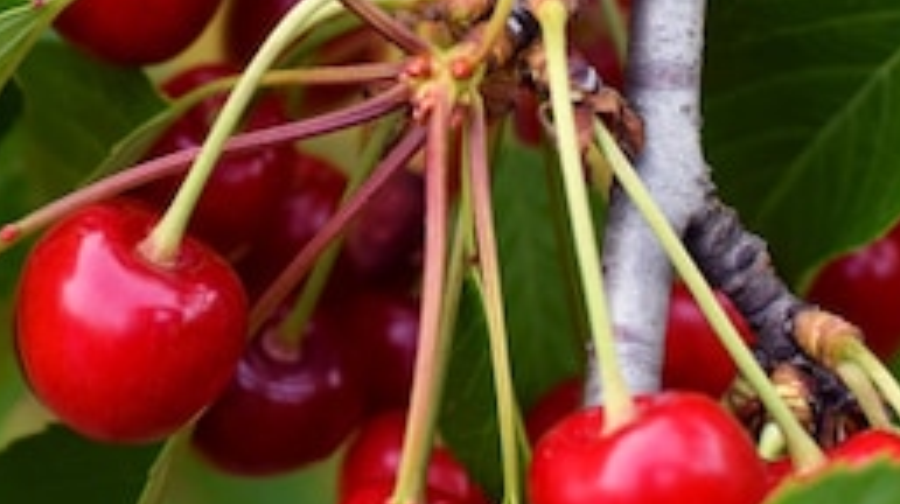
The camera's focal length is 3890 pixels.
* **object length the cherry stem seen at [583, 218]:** 36mm
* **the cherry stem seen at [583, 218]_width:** 2mm
